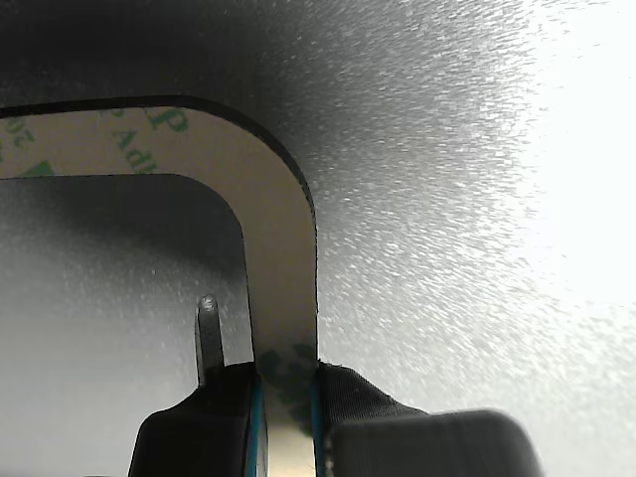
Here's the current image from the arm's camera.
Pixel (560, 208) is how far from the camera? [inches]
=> 5.5in
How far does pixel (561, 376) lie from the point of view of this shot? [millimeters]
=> 167mm
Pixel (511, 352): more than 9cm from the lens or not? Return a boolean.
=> True
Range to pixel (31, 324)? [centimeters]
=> 16.0cm
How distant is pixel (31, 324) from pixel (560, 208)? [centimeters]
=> 13.1cm
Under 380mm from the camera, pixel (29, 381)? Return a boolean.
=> True
